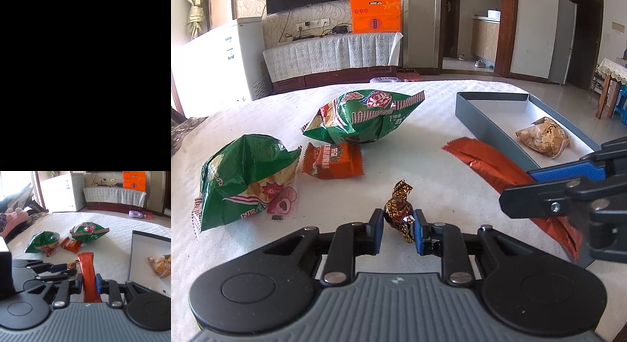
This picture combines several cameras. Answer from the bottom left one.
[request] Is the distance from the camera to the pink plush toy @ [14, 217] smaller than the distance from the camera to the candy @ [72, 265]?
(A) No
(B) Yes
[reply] A
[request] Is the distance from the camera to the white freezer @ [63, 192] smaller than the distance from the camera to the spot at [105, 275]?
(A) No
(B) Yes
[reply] A
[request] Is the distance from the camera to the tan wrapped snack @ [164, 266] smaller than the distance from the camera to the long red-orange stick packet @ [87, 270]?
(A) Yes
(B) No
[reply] B
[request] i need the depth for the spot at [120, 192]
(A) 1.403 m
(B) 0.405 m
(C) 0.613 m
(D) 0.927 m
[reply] A
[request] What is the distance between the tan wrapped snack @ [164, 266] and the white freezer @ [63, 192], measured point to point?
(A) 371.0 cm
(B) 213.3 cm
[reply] B
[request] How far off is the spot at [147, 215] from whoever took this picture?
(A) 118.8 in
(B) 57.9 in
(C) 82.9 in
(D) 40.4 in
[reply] B
